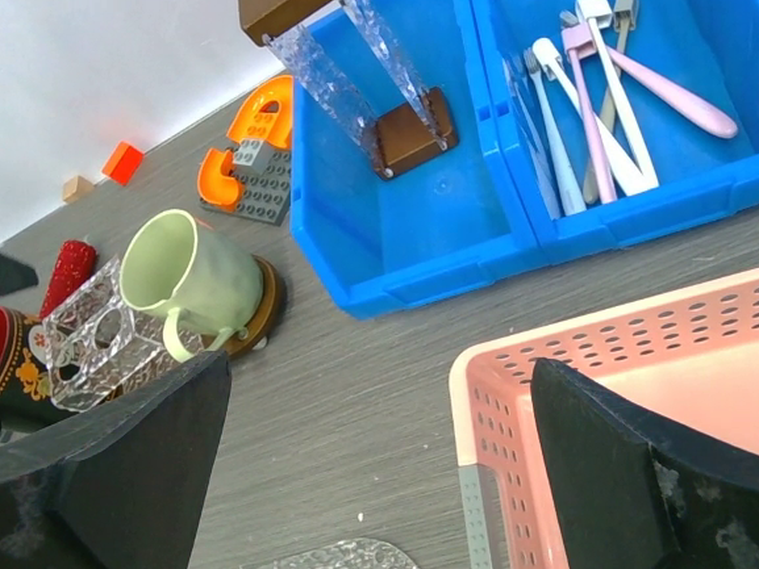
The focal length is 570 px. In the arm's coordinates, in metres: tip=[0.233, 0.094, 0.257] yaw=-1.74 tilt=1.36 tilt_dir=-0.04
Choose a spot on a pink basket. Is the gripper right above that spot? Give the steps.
Pink basket: pixel (616, 333)
Spot straight below the gripper: (586, 490)
Error right in the image ≈ 0.039 m
Error up in the image ≈ 0.073 m
Image right, in the arm's axes = (cos(yaw), sin(yaw)) = (cos(-1.74), sin(-1.74)) = (-0.168, -0.986)
Image up, in the arm's axes = (-sin(yaw), cos(yaw)) = (0.986, -0.168)
Move = error right × image right + error up × image up = 0.039 × (-0.168, -0.986) + 0.073 × (0.986, -0.168) = (0.065, -0.051) m
New position = tip + move = (0.233, 0.094) + (0.065, -0.051) = (0.298, 0.043) m
Distance to move = √(0.065² + (-0.051)²) = 0.083 m
Lined up (within 0.02 m)? 0.083 ≥ 0.02, so no
